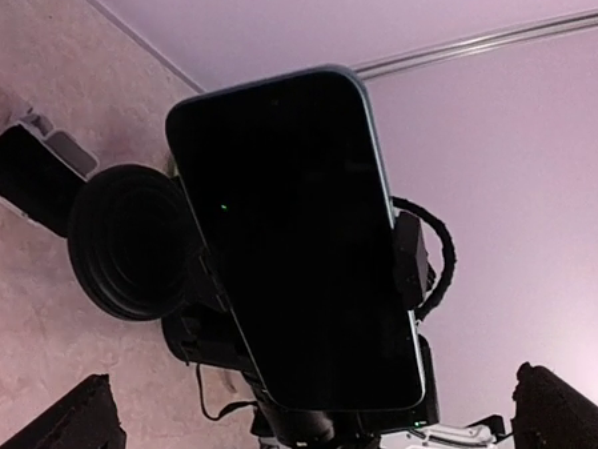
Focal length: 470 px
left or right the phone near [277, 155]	Left
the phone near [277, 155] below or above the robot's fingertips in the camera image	Above
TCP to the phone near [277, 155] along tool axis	8 centimeters
